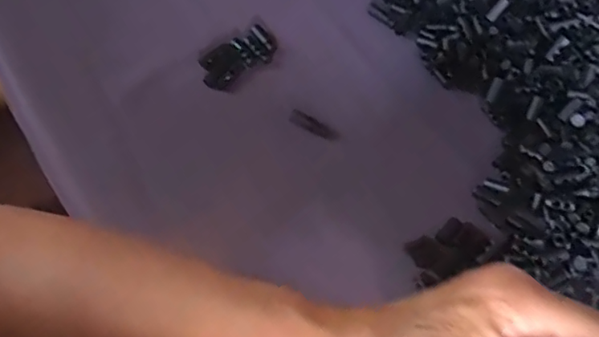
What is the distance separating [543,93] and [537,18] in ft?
0.182

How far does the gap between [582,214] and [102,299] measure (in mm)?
296

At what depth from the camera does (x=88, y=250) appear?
0.271 metres

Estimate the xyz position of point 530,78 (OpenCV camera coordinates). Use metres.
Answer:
(0.167, -0.065, 0.394)

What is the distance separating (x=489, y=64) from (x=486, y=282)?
238 mm

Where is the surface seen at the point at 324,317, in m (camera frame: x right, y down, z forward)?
(0.011, 0.064, 0.233)

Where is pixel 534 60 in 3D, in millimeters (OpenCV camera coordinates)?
(170, -78, 392)

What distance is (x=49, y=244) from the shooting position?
267mm

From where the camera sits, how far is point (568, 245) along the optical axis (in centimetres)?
35.2

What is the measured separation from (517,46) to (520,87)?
0.095 feet

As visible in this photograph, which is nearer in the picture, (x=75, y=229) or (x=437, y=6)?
(x=75, y=229)

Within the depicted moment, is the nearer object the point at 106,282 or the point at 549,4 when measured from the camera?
the point at 106,282

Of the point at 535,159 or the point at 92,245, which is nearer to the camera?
the point at 92,245

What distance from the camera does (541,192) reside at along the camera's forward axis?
360 mm

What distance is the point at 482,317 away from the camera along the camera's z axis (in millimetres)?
206

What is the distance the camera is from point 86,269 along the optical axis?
0.265 m

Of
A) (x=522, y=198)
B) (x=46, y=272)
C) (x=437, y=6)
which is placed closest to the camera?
(x=46, y=272)

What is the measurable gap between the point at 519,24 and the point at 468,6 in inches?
1.56

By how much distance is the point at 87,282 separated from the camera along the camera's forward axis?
26.1 cm

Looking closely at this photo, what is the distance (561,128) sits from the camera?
0.373m

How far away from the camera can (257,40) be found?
408 mm

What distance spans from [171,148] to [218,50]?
81 mm

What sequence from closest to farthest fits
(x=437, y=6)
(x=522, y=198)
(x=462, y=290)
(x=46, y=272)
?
1. (x=462, y=290)
2. (x=46, y=272)
3. (x=522, y=198)
4. (x=437, y=6)
